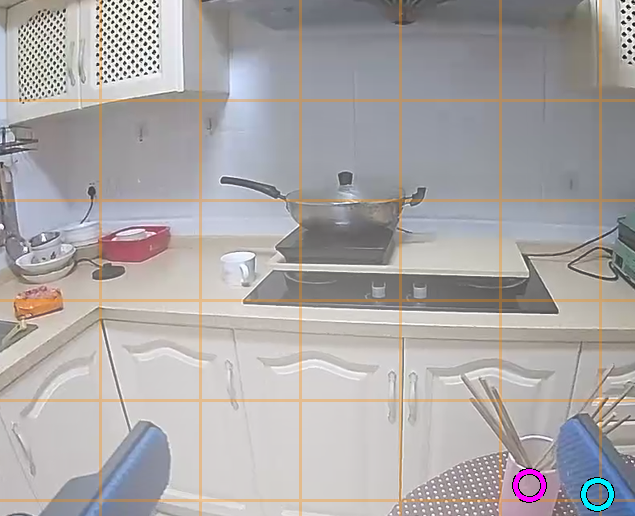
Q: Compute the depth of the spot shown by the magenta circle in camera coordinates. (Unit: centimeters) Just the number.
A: 52.5
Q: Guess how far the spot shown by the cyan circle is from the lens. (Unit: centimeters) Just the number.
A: 7.6
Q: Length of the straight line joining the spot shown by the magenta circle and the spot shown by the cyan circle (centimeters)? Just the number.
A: 54.5
